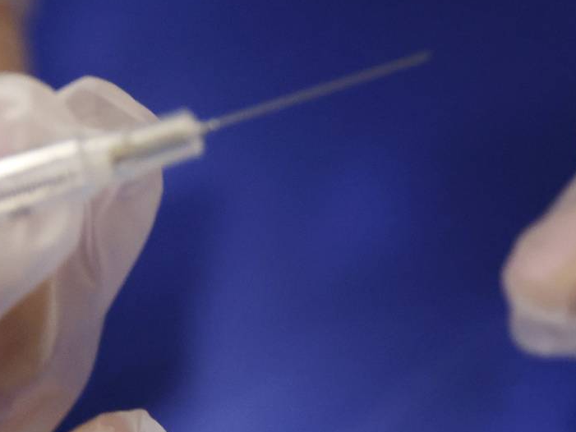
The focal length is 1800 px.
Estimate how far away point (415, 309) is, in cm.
26.0
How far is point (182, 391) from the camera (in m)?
0.256
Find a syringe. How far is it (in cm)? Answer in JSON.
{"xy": [54, 173], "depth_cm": 18.0}
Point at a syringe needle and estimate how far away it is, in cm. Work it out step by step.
Position in the image: (315, 91)
Edges: (204, 127), (429, 53)
Size in pixels = sqrt((429 - 204)**2 + (127 - 53)**2) = 237 px
Real size ~ 2.5 cm
Distance = focal length * real size / size in pixels = 1800 * 2.5 / 237 = 19.0 cm
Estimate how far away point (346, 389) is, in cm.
25.0
